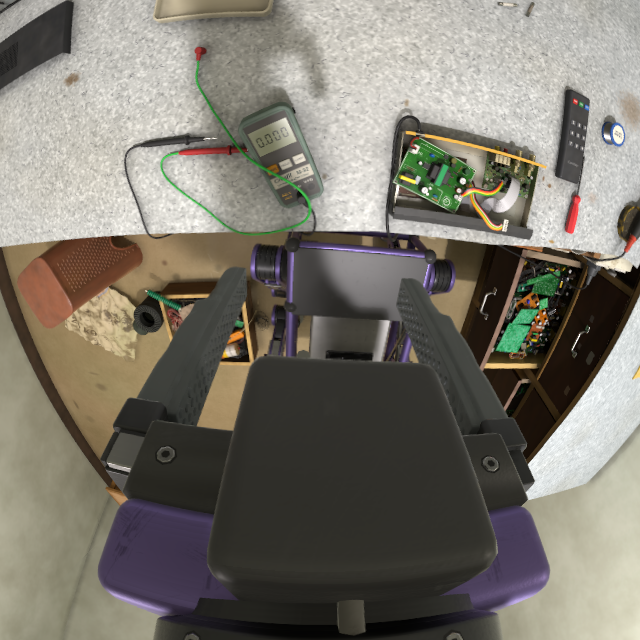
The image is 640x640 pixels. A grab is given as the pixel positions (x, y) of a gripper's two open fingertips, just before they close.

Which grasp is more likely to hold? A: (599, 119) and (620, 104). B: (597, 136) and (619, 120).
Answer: B

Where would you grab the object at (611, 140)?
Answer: [[609, 115], [610, 150]]

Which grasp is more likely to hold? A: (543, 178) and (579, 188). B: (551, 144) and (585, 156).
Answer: B

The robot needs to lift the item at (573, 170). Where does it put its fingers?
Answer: [[552, 121], [589, 134]]

